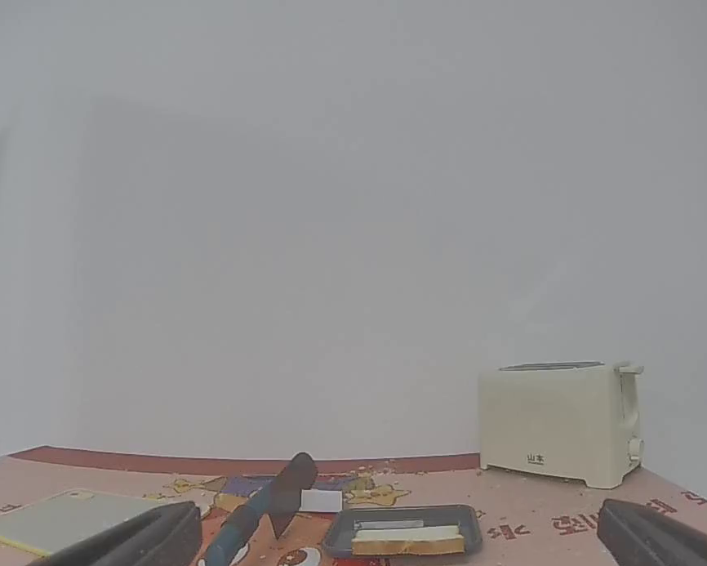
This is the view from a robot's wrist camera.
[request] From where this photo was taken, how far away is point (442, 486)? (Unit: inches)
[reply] 22.2
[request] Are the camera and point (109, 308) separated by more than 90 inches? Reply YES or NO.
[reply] NO
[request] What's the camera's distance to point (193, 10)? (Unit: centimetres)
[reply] 98.6
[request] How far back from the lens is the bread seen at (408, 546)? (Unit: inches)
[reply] 13.0
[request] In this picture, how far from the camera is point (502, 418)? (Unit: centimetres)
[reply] 59.3
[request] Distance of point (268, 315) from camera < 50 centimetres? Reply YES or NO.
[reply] NO
